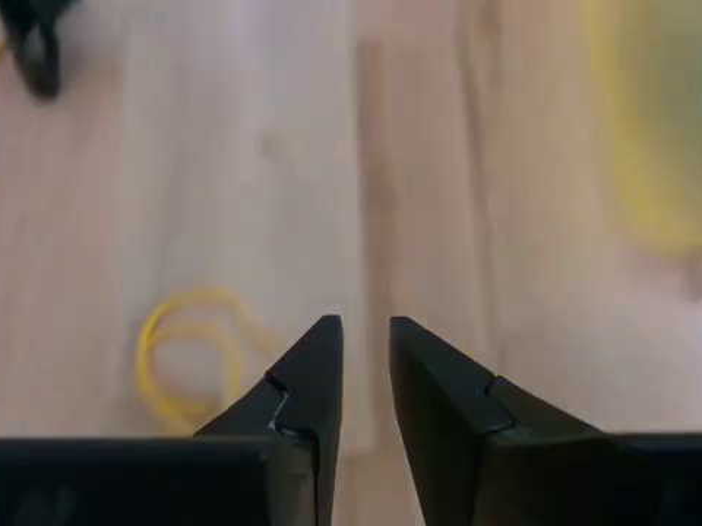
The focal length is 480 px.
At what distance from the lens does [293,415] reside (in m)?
0.062

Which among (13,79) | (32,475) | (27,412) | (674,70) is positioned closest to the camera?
(32,475)

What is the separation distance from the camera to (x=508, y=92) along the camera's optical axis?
19.1 cm

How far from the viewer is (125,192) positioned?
16.5cm

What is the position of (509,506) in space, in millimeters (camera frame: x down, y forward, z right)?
(29, 57, 19)

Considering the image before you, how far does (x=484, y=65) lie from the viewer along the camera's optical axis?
0.631ft

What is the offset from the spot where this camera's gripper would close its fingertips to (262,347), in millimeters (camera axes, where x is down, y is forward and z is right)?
(10, 50, -36)

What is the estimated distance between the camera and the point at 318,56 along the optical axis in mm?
185

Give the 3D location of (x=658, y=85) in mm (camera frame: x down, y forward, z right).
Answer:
(-73, 198, 126)

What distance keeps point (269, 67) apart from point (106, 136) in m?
0.066

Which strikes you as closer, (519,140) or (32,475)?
(32,475)

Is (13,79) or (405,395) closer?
(405,395)

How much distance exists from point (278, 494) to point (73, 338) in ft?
0.481

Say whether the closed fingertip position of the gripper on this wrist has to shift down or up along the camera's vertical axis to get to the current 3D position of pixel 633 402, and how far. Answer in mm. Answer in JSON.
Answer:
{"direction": "down", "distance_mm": 31}

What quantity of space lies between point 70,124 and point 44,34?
0.100ft

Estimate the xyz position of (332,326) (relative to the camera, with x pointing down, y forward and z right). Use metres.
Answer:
(0.013, 0.097, -0.004)

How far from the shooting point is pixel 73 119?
168 mm

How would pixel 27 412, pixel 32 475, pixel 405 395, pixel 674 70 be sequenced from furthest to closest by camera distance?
pixel 674 70 → pixel 27 412 → pixel 405 395 → pixel 32 475

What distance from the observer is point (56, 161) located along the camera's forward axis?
0.539 feet

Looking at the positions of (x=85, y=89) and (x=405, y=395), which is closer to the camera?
(x=405, y=395)

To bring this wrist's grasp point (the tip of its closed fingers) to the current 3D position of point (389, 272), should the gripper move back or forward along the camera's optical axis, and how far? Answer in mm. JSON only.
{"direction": "forward", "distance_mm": 61}

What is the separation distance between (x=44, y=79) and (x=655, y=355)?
239 mm

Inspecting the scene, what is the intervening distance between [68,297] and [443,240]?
0.433 feet

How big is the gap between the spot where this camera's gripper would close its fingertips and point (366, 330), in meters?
0.056

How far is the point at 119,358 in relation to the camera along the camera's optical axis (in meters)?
0.154

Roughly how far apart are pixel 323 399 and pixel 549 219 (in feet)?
0.470

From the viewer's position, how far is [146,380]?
0.503 ft
